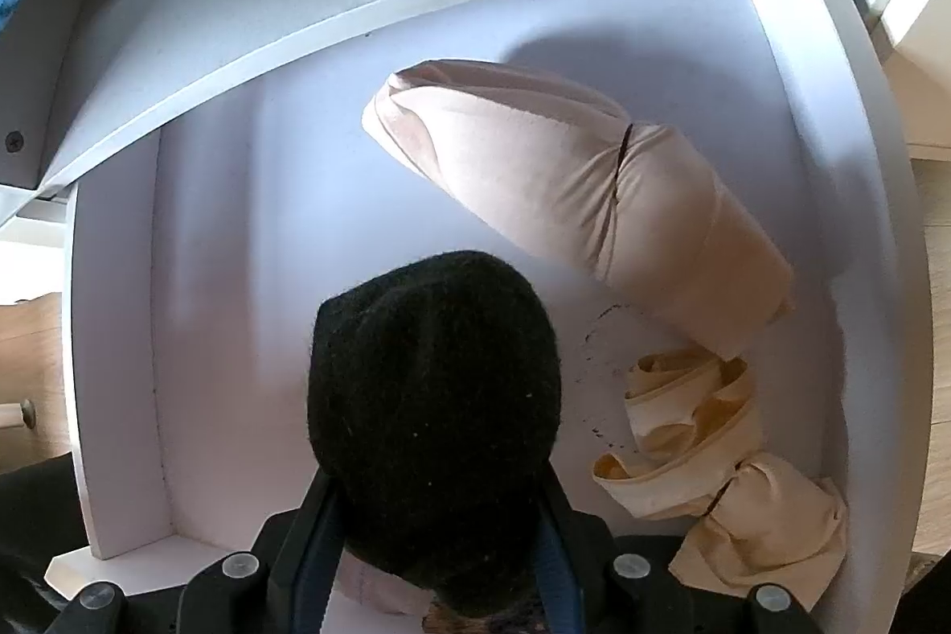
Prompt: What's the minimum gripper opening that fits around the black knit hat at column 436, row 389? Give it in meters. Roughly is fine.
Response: approx. 0.05 meters

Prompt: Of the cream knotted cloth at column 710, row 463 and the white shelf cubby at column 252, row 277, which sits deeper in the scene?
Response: the white shelf cubby

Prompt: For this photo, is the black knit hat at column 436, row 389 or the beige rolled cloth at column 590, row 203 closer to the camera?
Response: the black knit hat

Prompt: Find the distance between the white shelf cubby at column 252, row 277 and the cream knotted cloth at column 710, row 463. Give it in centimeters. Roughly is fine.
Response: approx. 25 centimeters

